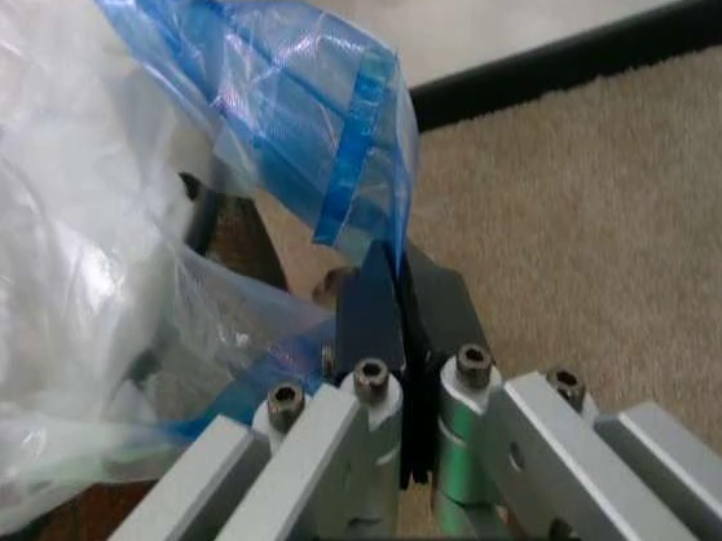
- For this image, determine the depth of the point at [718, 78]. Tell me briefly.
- The depth is 43.2 cm.
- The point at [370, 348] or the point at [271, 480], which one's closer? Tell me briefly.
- Looks like the point at [271, 480].
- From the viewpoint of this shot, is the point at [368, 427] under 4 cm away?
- no
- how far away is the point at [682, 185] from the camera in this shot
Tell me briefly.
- 39.1 cm or so.
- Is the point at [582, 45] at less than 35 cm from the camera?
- no
